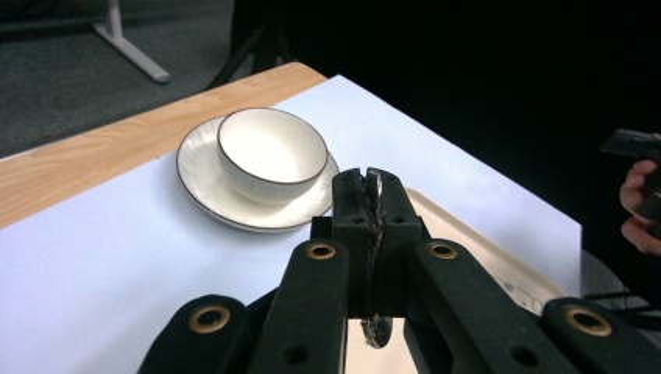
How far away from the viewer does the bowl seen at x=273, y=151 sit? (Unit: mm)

391 millimeters

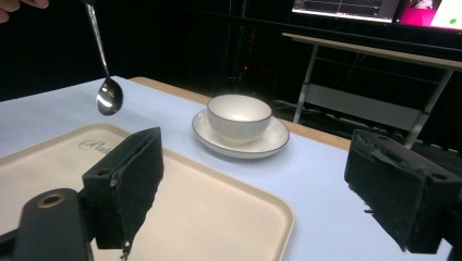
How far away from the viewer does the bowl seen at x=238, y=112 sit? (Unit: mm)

467 millimeters

